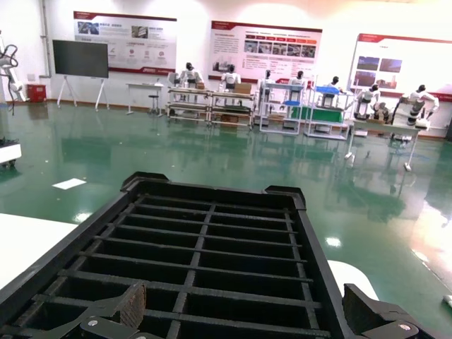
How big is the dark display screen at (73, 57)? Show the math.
Physical size ≈ 137.3 cm
Edge pixels: (54, 56), (107, 61)
Apparent size = √((107 - 54)² + (61 - 56)²) = 53 px
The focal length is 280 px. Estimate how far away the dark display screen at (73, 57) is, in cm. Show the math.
Distance from the camera = focal length × physical size / apparent size = 280 × 137.3 / 53 = 725.4 cm
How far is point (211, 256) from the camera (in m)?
0.38
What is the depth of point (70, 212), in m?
2.16
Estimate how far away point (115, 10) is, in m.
7.01
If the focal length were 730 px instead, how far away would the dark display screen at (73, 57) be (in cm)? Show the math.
Distance from the camera = focal length × physical size / apparent size = 730 × 137.3 / 53 = 1891.1 cm
